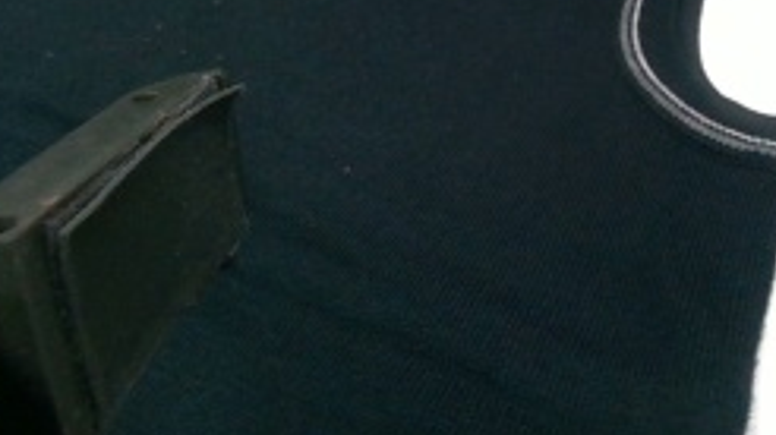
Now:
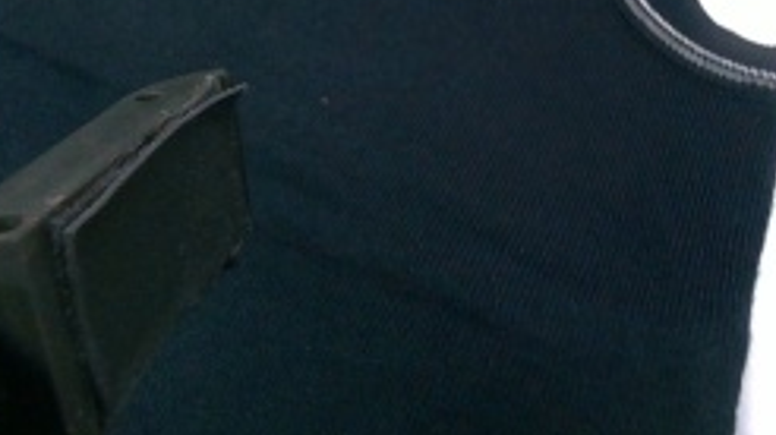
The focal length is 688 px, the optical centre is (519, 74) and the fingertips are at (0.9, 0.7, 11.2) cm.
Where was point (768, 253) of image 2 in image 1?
[771, 316]
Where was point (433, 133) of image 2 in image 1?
[449, 200]
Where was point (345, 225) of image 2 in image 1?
[363, 287]
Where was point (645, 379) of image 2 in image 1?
out of view
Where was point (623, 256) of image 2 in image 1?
[628, 318]
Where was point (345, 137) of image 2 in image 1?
[366, 204]
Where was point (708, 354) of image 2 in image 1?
[709, 413]
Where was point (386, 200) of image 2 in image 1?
[403, 263]
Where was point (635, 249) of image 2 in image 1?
[641, 311]
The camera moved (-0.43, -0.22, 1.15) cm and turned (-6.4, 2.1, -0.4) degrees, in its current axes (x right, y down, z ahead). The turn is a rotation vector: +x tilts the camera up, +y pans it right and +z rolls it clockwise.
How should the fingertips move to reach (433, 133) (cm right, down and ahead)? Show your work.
In image 1: (449, 200)
Lens distortion: small
With the camera's turn undone = (449, 200) rotated by (6.4, -2.1, 0.4) degrees = (424, 122)
Shift in y = 122 - 133 = -11 px
Pixels from centre = 122 - 74 = 48 px
Depth = (focal length × move down - pixels from centre × move ahead) / shift = (688 × (-0.22) - 48 × 1.15) / (-11) = (-151.36 - 55.2) / (-11) = -206.56 / (-11) = 18.8 cm
Right of the camera = (x - centre x) × depth / focal length = (433 - 519) × 18.8 / 688 = -2.4 cm
Down from the camera = (y - centre y) × depth / focal length = (133 - 74) × 18.8 / 688 = 1.6 cm
Offset = (right, down, depth) - fingertips = (-2.4, 1.6, 18.8) - (0.9, 0.7, 11.2) = (-3.3, 0.9, 7.6) cm
Is that point where the fingertips would close? no
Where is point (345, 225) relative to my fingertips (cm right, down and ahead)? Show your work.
In image 1: (363, 287)
Lens distortion: small
With the camera's turn undone = (363, 287) rotated by (6.4, -2.1, 0.4) degrees = (340, 206)
Shift in y = 206 - 225 = -19 px
Pixels from centre = 206 - 74 = 132 px
Depth = (focal length × move down - pixels from centre × move ahead) / shift = (688 × (-0.22) - 132 × 1.15) / (-19) = (-151.36 - 151.8) / (-19) = -303.16 / (-19) = 16.0 cm
Right of the camera = (x - centre x) × depth / focal length = (345 - 519) × 16.0 / 688 = -4.0 cm
Down from the camera = (y - centre y) × depth / focal length = (225 - 74) × 16.0 / 688 = 3.5 cm
Offset = (right, down, depth) - fingertips = (-4.0, 3.5, 16.0) - (0.9, 0.7, 11.2) = (-4.9, 2.8, 4.8) cm
Is that point where the fingertips would close? no
